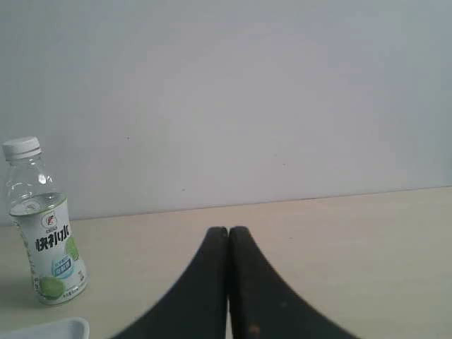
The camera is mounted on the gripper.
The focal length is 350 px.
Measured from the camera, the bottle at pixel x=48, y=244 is 0.453m away.
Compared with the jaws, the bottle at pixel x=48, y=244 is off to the left.
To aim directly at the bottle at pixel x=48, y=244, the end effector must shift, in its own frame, down.
